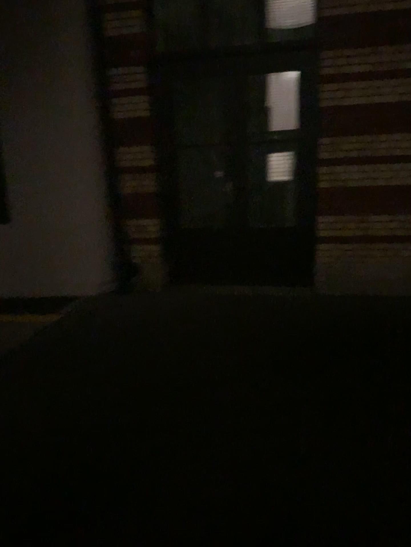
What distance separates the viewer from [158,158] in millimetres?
4965

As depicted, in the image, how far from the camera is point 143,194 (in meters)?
4.99

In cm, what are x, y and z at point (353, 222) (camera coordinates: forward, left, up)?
(459, -149, 45)

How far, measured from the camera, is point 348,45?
426cm

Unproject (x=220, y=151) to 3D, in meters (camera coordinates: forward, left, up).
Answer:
(4.98, -0.17, 1.26)

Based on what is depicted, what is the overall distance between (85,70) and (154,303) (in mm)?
2478

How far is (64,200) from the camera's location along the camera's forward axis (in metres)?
4.93

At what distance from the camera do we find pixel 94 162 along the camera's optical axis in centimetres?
489

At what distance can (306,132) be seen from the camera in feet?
15.4

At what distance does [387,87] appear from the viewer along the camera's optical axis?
422 centimetres

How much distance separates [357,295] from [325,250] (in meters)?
0.56

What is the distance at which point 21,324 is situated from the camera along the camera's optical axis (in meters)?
4.32

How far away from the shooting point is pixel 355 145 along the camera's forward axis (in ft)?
14.5

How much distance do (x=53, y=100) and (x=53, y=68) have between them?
0.31 metres

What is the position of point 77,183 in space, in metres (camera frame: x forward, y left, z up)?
(4.92, 1.37, 0.90)

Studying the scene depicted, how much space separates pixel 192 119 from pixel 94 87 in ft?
3.50
